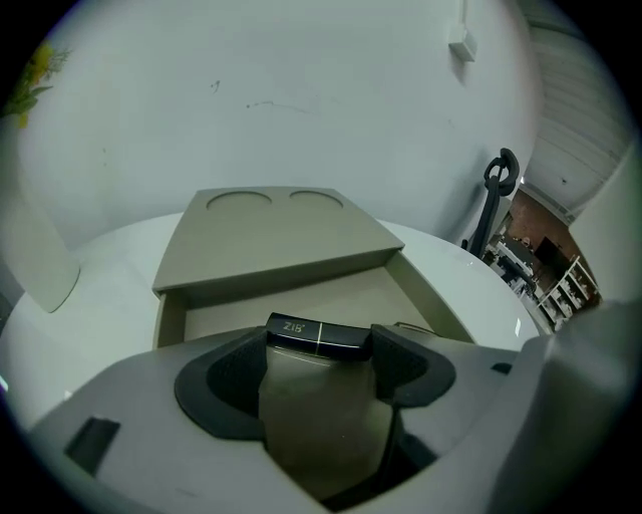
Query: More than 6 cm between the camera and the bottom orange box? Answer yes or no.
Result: I don't see the bottom orange box anywhere in the frame.
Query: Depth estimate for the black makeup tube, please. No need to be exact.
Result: About 10 cm
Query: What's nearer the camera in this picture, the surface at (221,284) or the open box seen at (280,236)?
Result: The surface at (221,284)
